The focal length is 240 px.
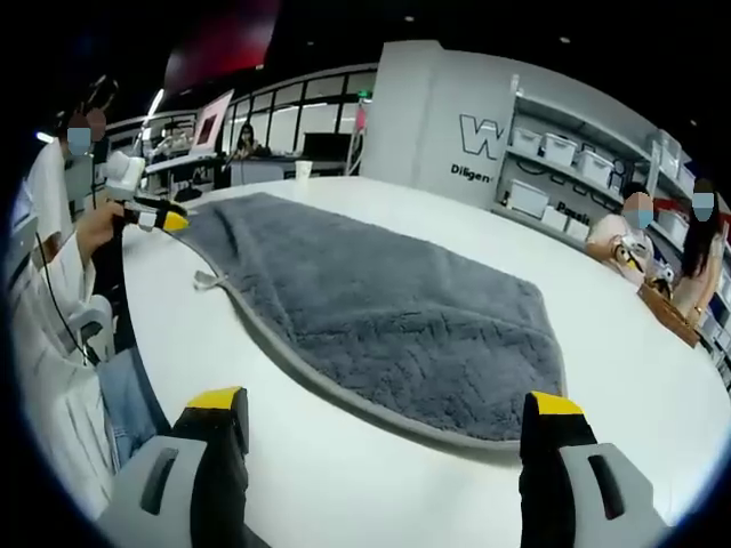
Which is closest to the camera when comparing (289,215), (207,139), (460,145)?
(289,215)

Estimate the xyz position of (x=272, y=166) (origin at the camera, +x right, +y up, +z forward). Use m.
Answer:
(-1.094, 1.229, 2.129)

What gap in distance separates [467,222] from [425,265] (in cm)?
44.8

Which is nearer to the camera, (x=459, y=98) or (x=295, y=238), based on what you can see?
(x=295, y=238)

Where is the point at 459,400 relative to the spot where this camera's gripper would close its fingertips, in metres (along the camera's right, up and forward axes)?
(0.046, -0.026, 0.021)

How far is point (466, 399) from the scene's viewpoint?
5.90 inches

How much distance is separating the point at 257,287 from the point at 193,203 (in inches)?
20.61

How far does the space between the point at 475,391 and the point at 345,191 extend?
787 millimetres

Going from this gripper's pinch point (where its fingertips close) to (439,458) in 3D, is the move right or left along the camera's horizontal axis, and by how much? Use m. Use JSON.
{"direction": "right", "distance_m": 0.026}

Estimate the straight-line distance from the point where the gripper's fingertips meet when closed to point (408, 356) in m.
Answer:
0.053

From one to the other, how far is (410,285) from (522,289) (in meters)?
0.193

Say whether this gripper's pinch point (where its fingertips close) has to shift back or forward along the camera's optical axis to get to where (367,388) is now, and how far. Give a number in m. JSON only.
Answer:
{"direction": "forward", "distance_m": 0.024}

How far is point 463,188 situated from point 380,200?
2188mm

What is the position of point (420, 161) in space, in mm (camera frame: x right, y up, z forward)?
(516, 1466, 2597)

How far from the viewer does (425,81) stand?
2033 millimetres

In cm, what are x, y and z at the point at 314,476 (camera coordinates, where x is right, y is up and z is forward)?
(-3.4, -10.4, 9.6)

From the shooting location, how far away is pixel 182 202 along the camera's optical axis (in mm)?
517

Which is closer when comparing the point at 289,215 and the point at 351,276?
the point at 351,276

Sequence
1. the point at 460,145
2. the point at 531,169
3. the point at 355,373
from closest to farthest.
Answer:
1. the point at 355,373
2. the point at 531,169
3. the point at 460,145

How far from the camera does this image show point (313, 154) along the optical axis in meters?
3.465

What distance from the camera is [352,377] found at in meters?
0.157

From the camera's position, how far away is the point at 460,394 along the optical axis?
153mm

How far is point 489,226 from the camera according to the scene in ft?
2.326

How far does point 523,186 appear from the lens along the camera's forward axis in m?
1.835

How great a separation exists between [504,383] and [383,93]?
3217 mm

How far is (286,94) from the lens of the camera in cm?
358.8

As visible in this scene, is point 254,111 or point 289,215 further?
point 254,111
